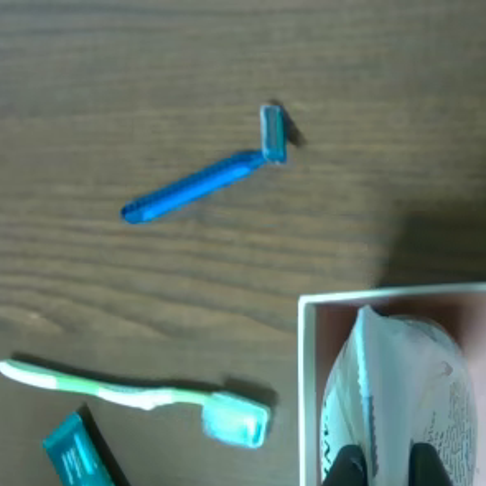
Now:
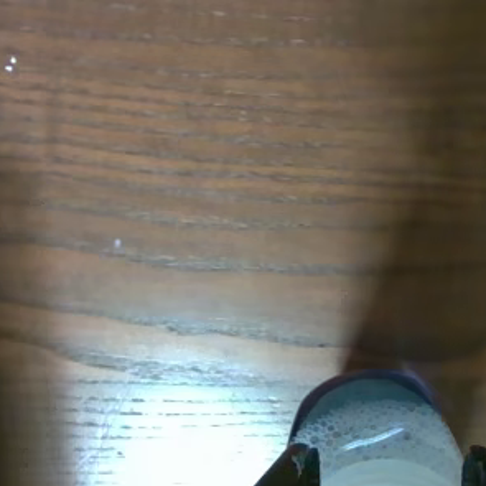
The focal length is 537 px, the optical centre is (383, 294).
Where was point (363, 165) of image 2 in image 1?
out of view
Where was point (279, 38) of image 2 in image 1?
out of view
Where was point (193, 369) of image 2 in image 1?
out of view
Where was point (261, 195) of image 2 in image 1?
out of view
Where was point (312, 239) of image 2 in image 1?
out of view
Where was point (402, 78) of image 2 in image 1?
out of view
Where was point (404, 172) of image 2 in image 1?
out of view
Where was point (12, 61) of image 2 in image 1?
out of view
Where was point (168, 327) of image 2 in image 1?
out of view
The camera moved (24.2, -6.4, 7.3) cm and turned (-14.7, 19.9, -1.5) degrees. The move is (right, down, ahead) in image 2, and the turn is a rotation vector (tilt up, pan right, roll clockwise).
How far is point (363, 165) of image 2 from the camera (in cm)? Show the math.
Match in image 1: out of view, so can't triangulate
Depth by eye ≈ 20.7 cm
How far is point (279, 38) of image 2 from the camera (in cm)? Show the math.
Match in image 1: out of view, so can't triangulate
Depth by eye ≈ 19.6 cm
